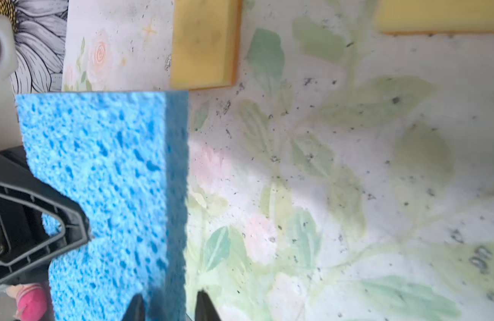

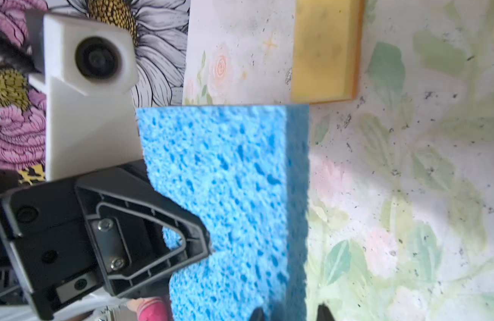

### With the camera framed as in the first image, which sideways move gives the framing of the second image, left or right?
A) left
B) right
A

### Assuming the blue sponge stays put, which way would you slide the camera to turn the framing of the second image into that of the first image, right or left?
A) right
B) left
A

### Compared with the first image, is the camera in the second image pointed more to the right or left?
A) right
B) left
B

